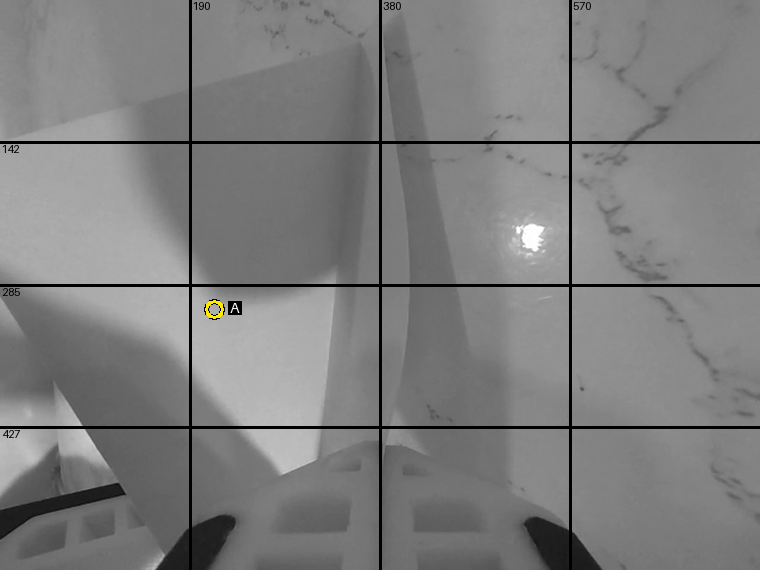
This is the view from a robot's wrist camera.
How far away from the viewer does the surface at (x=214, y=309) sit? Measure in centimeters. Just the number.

10.2

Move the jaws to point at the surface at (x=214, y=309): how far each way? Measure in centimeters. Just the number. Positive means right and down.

[-3.7, -2.5]

